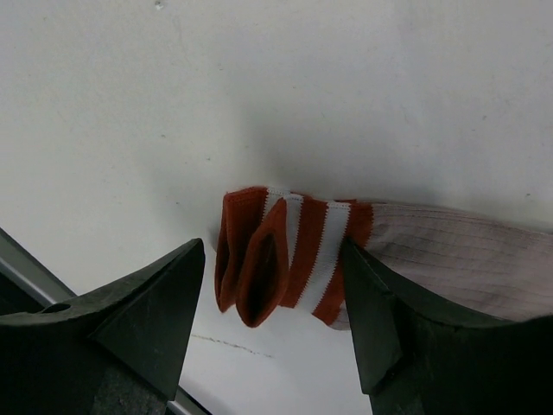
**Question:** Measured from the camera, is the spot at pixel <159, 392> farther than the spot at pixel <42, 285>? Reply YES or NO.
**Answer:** NO

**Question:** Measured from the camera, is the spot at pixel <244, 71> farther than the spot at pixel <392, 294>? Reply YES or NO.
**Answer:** YES

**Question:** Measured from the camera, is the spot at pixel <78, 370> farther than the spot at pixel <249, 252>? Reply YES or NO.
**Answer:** NO

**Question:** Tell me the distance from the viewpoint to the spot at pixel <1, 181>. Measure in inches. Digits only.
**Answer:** 6.1

